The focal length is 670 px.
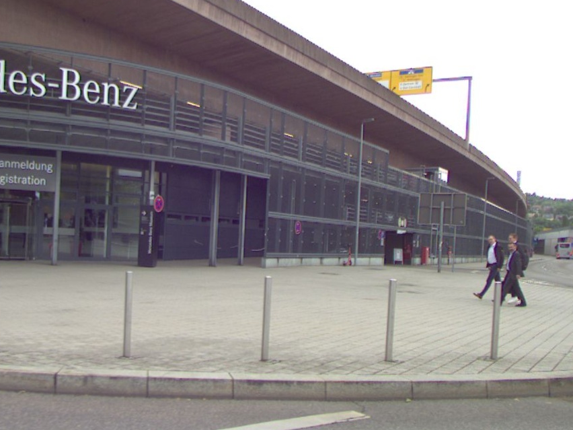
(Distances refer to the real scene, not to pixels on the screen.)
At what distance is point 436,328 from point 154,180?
843 inches

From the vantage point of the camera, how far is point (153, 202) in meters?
25.7

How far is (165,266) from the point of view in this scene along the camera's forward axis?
25.1m

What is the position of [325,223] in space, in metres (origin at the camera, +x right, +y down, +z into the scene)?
(1.98, 0.42, 36.30)

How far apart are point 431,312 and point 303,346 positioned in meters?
6.29

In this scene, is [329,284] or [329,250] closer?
[329,284]

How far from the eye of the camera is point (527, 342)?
32.2 feet

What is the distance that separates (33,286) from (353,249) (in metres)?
26.8

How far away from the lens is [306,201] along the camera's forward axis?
3404 centimetres

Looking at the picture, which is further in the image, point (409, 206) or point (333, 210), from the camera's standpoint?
point (409, 206)

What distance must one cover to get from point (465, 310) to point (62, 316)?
8.65 m

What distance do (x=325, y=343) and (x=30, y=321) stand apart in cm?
420

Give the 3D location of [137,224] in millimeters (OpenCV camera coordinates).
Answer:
(-7013, 401, 30870)

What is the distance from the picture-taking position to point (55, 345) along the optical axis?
7120 mm

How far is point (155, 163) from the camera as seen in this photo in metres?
29.4

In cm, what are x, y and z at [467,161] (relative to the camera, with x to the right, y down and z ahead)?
(1968, -554, 7873)

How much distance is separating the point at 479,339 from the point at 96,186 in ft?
83.2

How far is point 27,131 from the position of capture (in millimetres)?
21401

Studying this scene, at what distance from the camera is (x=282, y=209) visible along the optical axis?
31.8 m

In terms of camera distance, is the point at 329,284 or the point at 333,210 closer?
the point at 329,284

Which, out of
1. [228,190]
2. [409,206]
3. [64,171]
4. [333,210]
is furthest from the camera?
[409,206]

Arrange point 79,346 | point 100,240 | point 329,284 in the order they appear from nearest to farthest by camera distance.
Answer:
point 79,346 < point 329,284 < point 100,240

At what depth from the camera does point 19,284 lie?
611 inches
